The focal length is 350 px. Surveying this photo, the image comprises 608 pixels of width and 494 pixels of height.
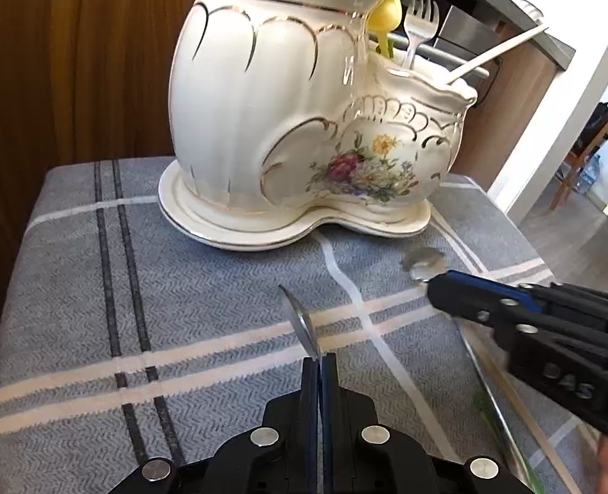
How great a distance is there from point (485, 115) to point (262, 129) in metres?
0.884

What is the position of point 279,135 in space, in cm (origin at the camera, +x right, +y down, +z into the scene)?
(-1.0, -4.5, 13.7)

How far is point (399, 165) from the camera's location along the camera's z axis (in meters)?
0.179

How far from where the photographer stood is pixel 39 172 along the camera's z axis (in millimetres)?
354

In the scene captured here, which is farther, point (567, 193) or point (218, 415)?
point (567, 193)

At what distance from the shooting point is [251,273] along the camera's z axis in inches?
7.46

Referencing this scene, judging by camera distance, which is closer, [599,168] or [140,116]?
[140,116]

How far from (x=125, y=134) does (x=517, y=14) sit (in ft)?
2.584

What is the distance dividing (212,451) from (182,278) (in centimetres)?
9.1

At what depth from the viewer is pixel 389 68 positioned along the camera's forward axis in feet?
0.503

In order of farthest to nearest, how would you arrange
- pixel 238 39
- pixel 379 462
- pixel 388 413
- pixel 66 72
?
pixel 66 72 > pixel 388 413 > pixel 238 39 > pixel 379 462

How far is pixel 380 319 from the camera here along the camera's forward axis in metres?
0.189

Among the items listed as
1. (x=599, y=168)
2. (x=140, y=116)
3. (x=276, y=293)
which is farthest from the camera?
(x=599, y=168)

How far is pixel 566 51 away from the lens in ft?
2.410

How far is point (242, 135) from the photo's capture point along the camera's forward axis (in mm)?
136

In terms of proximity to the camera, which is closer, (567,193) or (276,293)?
(276,293)

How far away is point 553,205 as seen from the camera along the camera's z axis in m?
1.852

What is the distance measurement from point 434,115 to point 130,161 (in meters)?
0.212

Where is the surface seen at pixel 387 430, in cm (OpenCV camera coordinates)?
(2.0, 4.5, 7.5)

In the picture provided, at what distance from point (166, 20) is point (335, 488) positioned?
44.9 centimetres

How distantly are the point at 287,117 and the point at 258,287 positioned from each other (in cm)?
9.1

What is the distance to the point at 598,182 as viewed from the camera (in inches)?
98.71

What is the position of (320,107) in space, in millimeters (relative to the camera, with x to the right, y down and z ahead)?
(6, -57, 134)
